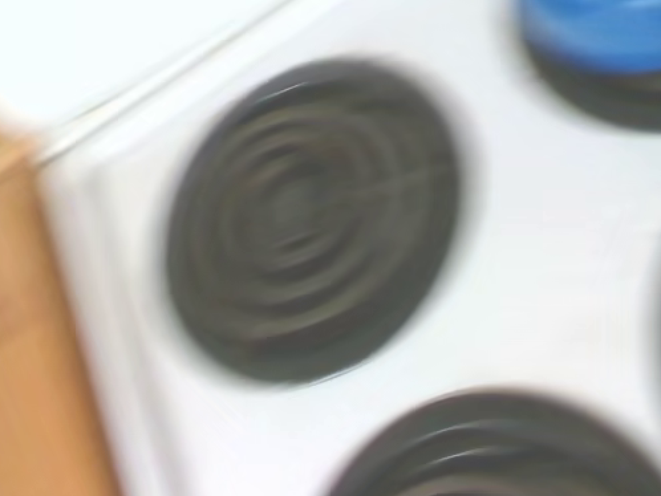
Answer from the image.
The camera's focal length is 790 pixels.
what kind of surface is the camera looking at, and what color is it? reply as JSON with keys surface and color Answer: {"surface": "stovetop", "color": "white"}
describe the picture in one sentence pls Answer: A blurry, tilted view of a white electric stove with dark coil burners, part of a blue object at the top right and a wood-colored surface at the left edge.
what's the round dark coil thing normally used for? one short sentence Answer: It's normally used to heat pots and pans for cooking.
Along the viewing direction, how far away is the point at 635,7? A rough figure will do. Answer: ~35 centimetres
Out of the point at 643,382 and the point at 74,305, which one is the farther away? Answer: The point at 74,305
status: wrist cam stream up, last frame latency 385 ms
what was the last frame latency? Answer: 385 ms
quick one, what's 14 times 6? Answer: 84
From the point at 635,7, how far is the point at 641,375? A rough figure will do. Answer: ~16 centimetres
